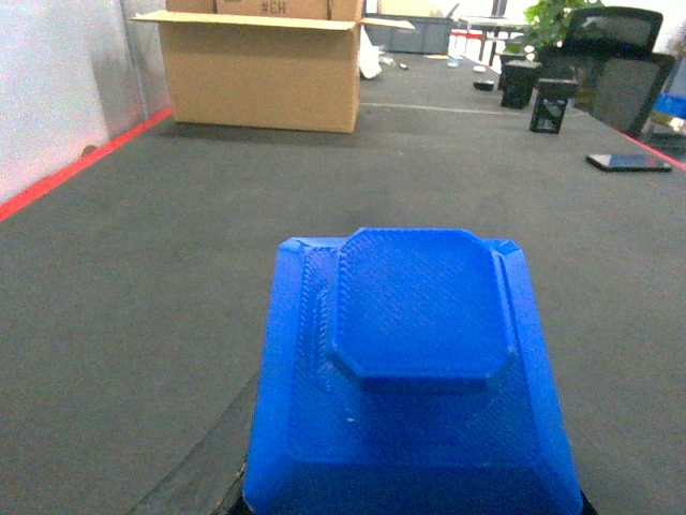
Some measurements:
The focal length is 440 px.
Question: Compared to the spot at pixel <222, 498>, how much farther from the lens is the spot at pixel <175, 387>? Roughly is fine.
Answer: about 328 millimetres

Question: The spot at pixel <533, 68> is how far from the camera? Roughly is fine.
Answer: about 1410 millimetres

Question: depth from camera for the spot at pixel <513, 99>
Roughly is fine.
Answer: about 1483 millimetres

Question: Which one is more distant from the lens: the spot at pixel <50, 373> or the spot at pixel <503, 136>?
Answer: the spot at pixel <503, 136>

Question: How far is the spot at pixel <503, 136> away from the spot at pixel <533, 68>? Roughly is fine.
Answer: about 428 millimetres

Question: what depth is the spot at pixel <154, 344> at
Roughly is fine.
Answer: about 432 millimetres

